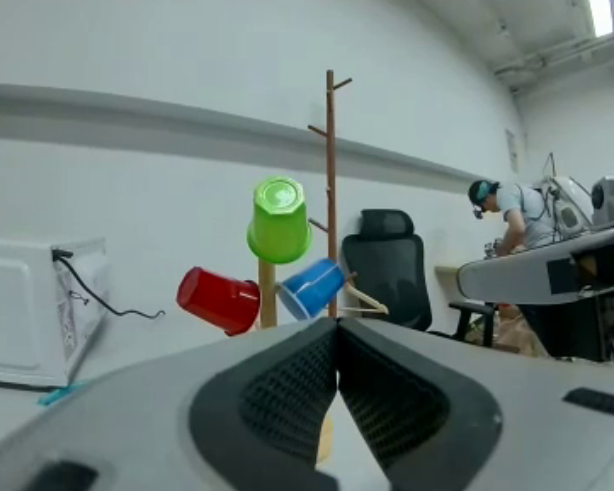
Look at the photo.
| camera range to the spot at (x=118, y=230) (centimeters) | 85.6 |
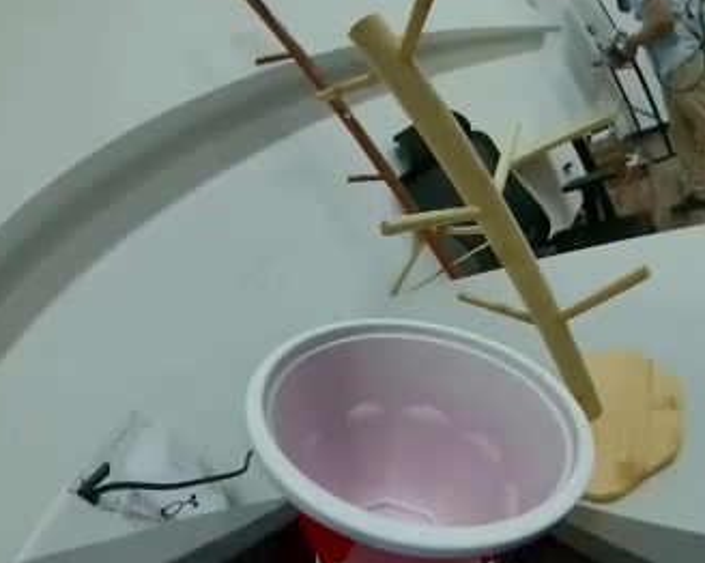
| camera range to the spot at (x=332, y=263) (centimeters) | 101.6 |
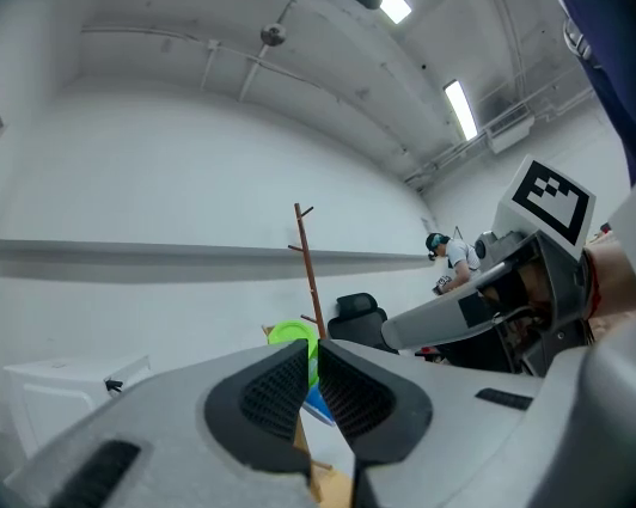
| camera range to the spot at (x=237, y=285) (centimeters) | 97.7 |
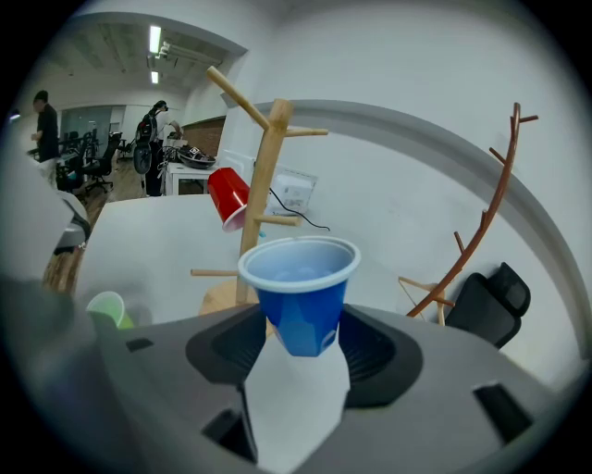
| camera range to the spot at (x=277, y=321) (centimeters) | 8.4 |
